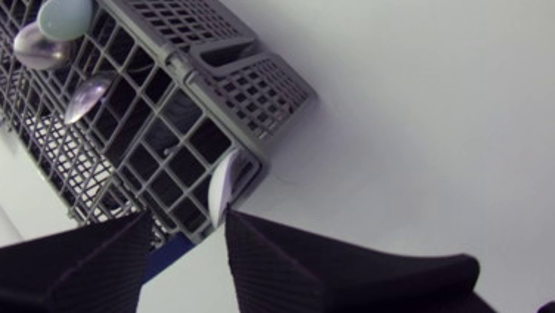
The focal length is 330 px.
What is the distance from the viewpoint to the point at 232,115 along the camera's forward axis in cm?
13.6

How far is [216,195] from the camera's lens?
12.8cm

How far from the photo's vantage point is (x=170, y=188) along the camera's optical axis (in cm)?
15.5

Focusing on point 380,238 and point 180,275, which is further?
point 180,275

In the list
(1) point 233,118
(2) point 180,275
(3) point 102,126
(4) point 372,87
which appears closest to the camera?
(1) point 233,118

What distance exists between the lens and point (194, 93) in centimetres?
13.0

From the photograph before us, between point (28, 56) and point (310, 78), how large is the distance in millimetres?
182

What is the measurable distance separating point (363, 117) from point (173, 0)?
15.0 centimetres

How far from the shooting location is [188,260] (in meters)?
0.35

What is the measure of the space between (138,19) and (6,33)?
119 millimetres

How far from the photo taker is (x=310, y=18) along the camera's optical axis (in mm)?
218

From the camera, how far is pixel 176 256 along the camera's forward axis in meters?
0.16

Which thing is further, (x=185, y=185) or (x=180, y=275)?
(x=180, y=275)

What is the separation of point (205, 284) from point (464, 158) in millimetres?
293

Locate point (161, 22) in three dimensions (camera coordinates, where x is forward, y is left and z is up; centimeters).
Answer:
(15.4, 5.7, 6.9)

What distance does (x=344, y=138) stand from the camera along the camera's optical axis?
0.24 metres

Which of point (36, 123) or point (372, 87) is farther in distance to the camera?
point (372, 87)

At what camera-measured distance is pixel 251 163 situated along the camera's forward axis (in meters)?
0.13

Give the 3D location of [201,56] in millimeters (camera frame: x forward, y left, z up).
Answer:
(158, 37, 50)

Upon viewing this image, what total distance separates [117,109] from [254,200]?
164 mm

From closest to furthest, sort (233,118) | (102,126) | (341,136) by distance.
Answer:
(233,118) → (102,126) → (341,136)

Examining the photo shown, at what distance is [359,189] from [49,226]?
1.629 ft

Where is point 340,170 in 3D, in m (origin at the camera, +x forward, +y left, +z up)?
(0.254, -0.049, -0.011)
